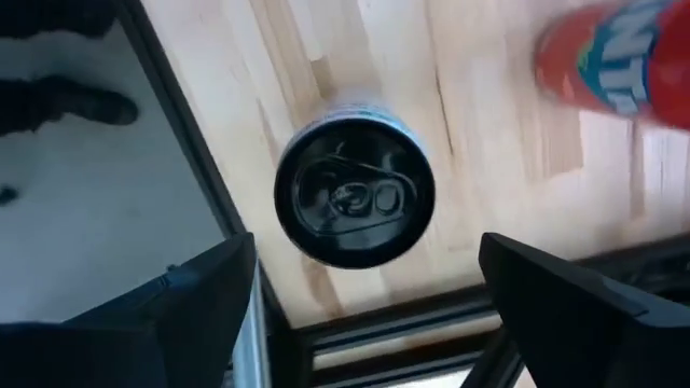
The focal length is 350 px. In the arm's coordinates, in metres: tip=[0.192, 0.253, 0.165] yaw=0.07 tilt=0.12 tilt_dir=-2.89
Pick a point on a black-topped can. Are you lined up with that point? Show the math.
Black-topped can: at (354, 191)
Where the gripper would land: (378, 231)
Offset right in the picture: about -0.009 m
Offset up in the picture: about 0.015 m
Picture right, in the arm's axes = (cos(yaw), sin(yaw)) = (cos(0.07), sin(0.07)) = (0.998, 0.070)
Picture up, in the arm's axes = (-sin(yaw), cos(yaw)) = (-0.070, 0.998)
Move = offset right * picture right + offset up * picture up = -0.009 * (0.998, 0.070) + 0.015 * (-0.070, 0.998) = (-0.010, 0.014) m
Target = tip + move = (0.192, 0.253) + (-0.010, 0.014) = (0.182, 0.267) m
Length of the move = sqrt((-0.010)^2 + 0.014^2) = 0.017 m
Lined up (within 0.02 m)? 0.017 < 0.02, so yes
